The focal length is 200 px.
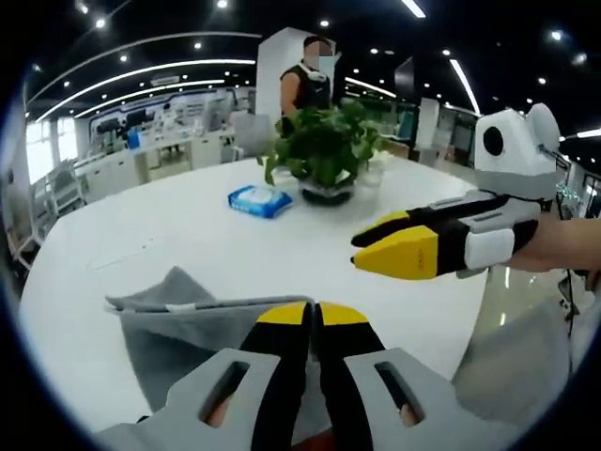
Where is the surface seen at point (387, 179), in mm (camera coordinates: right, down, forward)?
(387, -189, 904)

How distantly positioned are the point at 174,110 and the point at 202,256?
5.952 metres

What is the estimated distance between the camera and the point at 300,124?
0.521 m

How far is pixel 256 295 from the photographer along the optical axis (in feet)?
1.010

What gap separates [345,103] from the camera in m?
0.497

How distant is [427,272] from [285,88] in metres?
1.555

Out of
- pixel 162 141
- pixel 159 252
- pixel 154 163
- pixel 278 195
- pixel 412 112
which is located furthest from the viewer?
pixel 154 163

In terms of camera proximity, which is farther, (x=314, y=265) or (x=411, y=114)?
(x=411, y=114)

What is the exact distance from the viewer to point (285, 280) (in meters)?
0.343

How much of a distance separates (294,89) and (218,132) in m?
1.753

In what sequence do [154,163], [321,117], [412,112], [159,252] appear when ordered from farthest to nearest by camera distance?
[154,163], [412,112], [321,117], [159,252]

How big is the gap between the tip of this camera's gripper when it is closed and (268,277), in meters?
0.238

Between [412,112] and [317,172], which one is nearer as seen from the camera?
[317,172]

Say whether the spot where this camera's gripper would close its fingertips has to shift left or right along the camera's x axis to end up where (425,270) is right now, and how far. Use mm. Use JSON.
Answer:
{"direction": "right", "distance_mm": 67}

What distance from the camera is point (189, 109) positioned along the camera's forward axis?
429.4 centimetres

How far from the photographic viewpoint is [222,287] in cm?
31.1

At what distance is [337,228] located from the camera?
503 mm

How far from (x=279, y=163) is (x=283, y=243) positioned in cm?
26.9

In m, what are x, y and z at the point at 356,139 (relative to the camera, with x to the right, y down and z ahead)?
(0.130, -0.211, 0.494)

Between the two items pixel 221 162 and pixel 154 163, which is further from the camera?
pixel 154 163

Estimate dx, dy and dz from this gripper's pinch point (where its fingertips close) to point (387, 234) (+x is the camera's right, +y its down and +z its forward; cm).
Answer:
(6.0, -3.9, 1.2)

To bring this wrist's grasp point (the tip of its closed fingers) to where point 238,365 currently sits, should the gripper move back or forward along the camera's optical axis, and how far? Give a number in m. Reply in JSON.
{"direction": "back", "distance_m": 0.071}

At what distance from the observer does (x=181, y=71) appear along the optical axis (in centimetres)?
348.1

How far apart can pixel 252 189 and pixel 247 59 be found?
509.7 cm

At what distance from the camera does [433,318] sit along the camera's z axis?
26.1 centimetres

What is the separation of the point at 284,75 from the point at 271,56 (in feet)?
8.017

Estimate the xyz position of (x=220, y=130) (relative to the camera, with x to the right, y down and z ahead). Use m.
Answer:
(-1.375, -1.395, 2.711)
